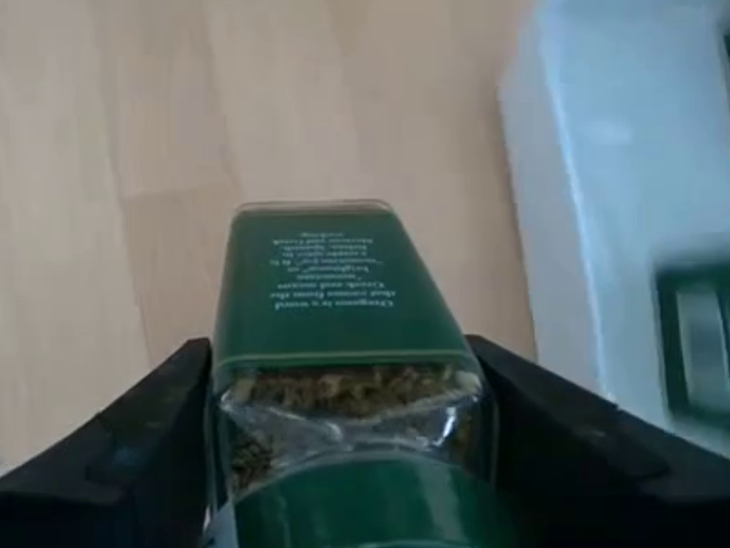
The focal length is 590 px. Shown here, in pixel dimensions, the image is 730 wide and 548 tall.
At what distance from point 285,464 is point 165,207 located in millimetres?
165

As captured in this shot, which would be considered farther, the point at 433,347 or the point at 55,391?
the point at 55,391

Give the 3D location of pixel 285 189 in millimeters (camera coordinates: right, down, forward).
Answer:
(-30, -32, 220)

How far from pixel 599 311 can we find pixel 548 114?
7.2cm

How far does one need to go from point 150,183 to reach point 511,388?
17.2 cm

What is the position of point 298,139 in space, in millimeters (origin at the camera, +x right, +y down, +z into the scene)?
(-25, -50, 222)

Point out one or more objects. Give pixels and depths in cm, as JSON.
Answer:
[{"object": "dark green squarish spice tin", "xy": [340, 331], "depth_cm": 9.3}]

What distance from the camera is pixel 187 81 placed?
0.729ft

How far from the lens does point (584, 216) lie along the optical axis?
0.727 feet

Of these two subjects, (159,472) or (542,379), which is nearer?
(159,472)

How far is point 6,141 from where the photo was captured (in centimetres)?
21.6

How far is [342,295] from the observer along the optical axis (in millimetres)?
104

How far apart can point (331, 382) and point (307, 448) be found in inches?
0.42

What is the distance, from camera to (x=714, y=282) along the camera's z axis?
0.190 meters

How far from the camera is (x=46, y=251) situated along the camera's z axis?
0.213 meters

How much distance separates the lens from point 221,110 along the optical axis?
22.2cm

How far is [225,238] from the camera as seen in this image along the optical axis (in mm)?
217

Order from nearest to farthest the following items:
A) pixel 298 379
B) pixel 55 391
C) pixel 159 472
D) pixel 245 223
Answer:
pixel 159 472, pixel 298 379, pixel 245 223, pixel 55 391
